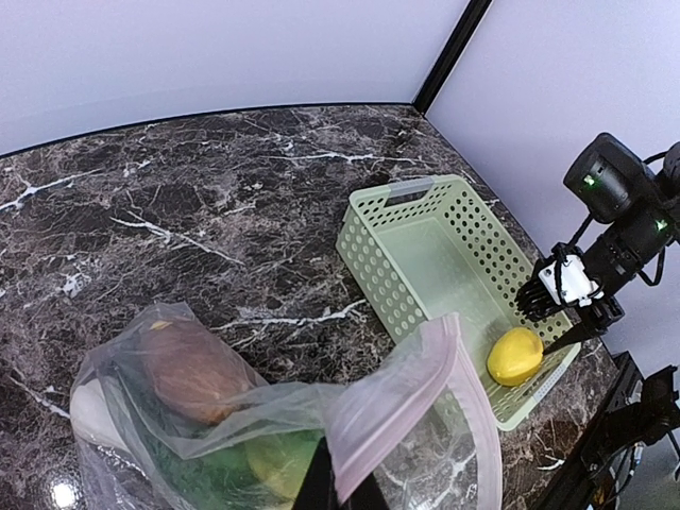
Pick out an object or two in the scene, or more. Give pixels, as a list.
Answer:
- pinkish zipper strip (414, 398)
- basket (404, 255)

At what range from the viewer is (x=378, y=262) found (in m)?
0.383

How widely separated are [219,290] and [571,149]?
65.2 centimetres

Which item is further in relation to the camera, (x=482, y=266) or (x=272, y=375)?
(x=482, y=266)

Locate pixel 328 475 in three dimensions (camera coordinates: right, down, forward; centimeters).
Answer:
(0.0, 4.8, 7.0)

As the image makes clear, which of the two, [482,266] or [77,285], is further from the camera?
[482,266]

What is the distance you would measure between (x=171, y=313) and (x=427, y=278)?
0.315m

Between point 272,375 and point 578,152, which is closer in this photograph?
point 272,375

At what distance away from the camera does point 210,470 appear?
0.707 ft

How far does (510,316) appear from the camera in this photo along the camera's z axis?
0.467 metres

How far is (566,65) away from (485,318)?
1.654 ft

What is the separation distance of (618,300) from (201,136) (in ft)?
2.609

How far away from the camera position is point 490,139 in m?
0.710

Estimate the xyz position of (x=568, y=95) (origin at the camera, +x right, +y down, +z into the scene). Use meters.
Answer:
(0.447, -0.303, 0.538)

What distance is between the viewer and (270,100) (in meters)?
0.605

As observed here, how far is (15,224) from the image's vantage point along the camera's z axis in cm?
31.7

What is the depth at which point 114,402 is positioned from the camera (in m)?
0.227

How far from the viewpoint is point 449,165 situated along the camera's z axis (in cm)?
66.7
